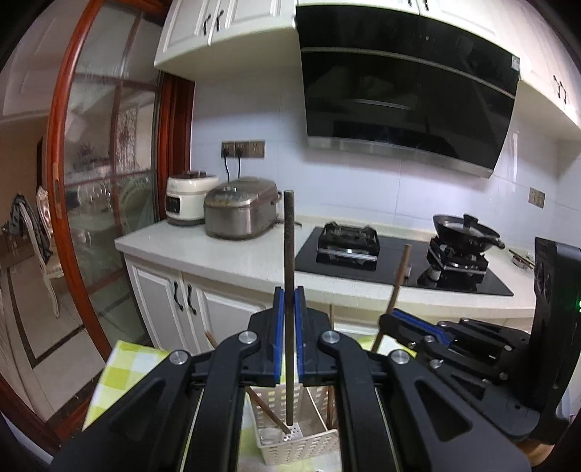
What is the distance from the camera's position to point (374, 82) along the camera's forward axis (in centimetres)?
62.7

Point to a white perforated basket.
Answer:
[298, 441]

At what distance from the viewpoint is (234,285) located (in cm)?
64.4

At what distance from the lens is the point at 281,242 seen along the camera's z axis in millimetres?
836

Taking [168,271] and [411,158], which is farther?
[411,158]

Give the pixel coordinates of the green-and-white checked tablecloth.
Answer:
(120, 378)

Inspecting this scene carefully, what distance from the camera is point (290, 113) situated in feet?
3.192

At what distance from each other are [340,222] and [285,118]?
0.581 m

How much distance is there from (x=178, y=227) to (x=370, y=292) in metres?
0.855

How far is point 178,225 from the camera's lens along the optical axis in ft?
3.228

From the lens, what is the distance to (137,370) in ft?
1.085

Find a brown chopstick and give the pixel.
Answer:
[398,283]

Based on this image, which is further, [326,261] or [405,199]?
[405,199]

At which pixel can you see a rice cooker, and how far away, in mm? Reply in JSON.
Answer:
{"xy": [242, 209], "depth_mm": 786}

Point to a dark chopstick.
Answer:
(289,276)

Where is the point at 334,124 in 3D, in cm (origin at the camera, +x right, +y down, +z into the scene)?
(18.1, -46.3, 81.0)

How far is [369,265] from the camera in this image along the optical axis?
26.20 inches

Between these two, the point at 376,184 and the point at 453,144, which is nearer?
the point at 453,144

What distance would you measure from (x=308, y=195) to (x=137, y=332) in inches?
52.31

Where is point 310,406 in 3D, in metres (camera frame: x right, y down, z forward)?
(0.025, 0.206, 0.218)

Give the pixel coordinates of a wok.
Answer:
(465, 229)

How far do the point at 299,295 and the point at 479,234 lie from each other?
813 mm

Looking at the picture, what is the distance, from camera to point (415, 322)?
138mm
